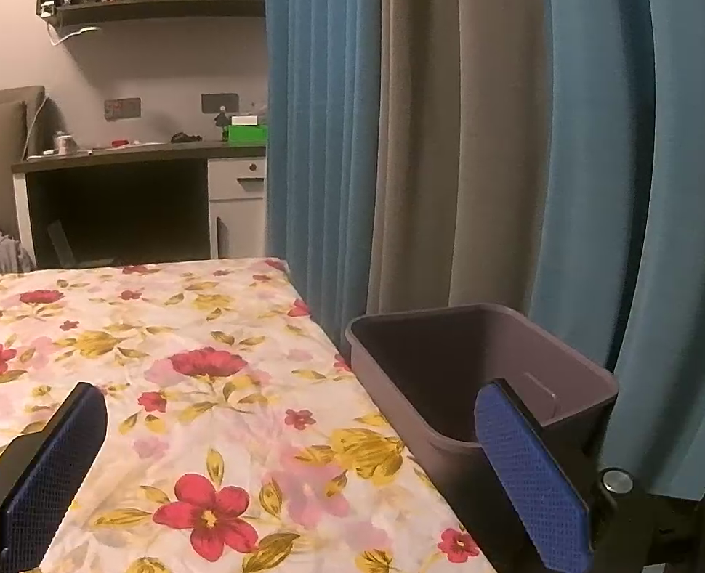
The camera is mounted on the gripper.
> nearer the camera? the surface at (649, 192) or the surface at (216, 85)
The surface at (649, 192).
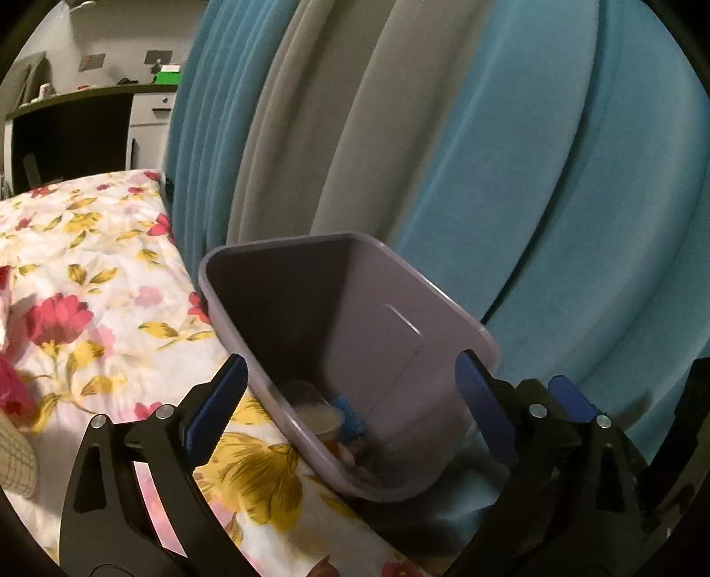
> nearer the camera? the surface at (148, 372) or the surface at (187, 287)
The surface at (148, 372).
